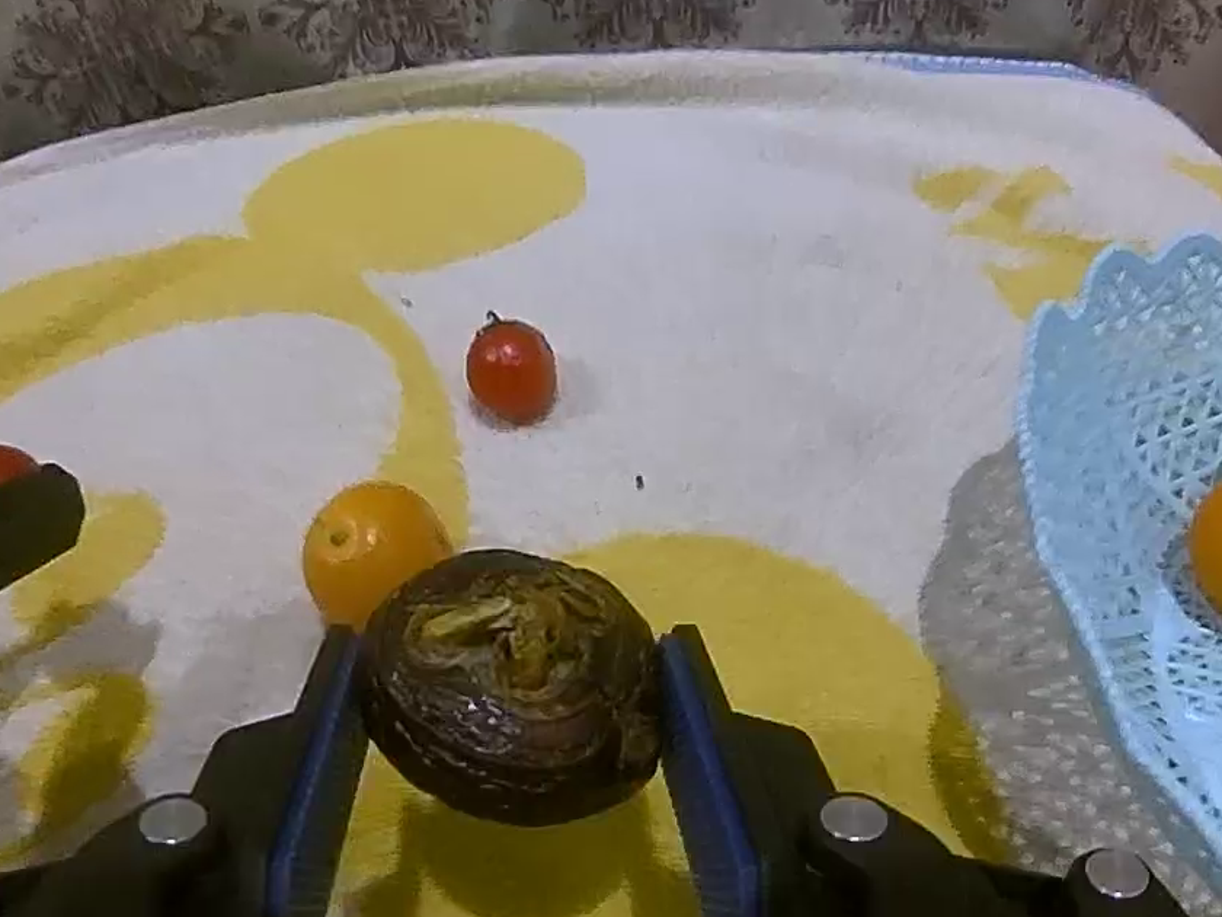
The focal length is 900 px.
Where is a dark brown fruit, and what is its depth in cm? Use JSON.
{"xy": [511, 705], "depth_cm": 10.4}
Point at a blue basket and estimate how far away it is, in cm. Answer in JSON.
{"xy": [1170, 348], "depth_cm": 19.0}
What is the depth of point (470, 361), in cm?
25.8
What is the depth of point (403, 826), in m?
0.177
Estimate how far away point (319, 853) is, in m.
0.085
